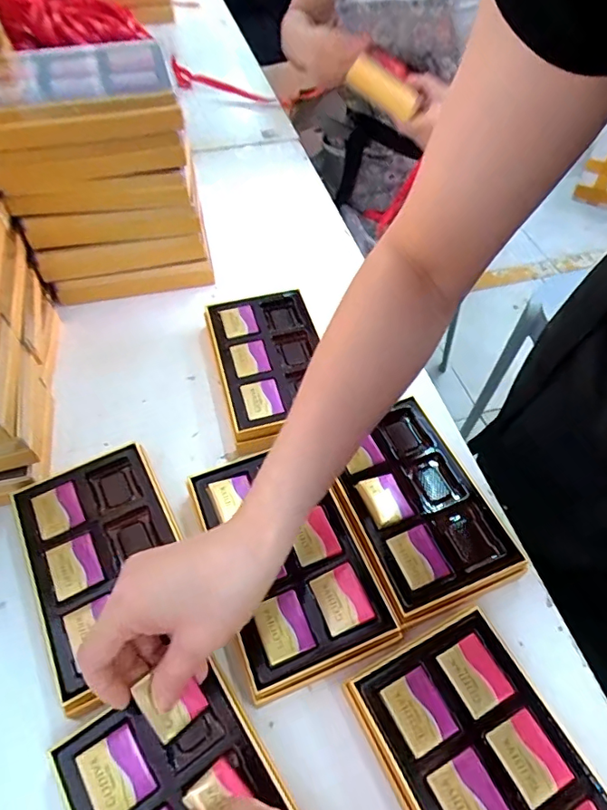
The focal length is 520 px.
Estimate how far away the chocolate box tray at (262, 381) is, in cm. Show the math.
Edge pixels: (218, 304), (255, 451)
Real span ≈ 14.3 cm
Span in pixels = sqrt((255 - 218)^2 + (451 - 304)^2) = 152 px
Distance from the camera = focal length * real span / span in pixels = 520 * 14.3 / 152 = 48.9 cm
